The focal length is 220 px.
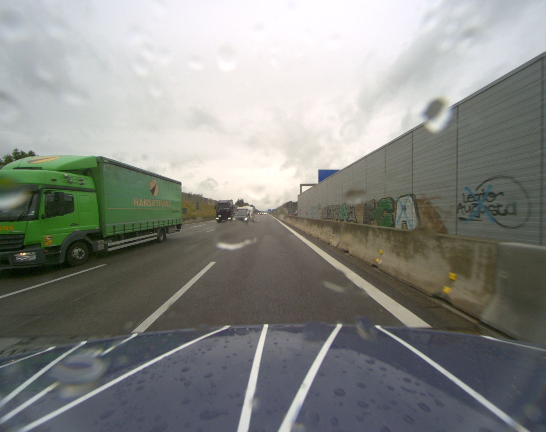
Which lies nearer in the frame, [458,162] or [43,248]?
[43,248]

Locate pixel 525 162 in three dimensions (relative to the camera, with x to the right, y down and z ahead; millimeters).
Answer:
(5533, -1172, 4957)

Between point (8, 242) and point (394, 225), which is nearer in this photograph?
point (8, 242)

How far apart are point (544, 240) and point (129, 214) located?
12436 mm

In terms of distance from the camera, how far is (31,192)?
5.71 m

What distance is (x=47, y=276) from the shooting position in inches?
241

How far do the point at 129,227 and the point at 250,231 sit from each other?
1049 centimetres

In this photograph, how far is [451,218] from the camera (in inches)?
271

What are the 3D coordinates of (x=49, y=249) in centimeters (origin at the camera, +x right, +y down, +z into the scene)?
(-617, 93, 583)

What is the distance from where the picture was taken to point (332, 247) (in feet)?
30.1

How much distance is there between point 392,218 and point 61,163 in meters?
13.0

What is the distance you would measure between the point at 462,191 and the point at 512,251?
197 cm

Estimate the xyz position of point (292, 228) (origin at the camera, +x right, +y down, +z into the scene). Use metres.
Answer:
(1.83, 1.16, 20.57)

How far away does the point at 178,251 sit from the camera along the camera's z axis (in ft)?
31.7

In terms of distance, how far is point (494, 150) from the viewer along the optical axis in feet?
18.4

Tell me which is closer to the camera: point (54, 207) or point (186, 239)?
point (54, 207)

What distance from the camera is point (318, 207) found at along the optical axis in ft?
81.2

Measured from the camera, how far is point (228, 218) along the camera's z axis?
3550 cm

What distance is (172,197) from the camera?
13431 mm

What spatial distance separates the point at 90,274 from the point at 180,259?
2623 millimetres

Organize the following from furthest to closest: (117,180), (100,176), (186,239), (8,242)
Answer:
(186,239)
(117,180)
(100,176)
(8,242)

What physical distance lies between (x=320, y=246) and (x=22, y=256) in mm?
9814

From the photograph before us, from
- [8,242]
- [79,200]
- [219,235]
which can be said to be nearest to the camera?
[8,242]
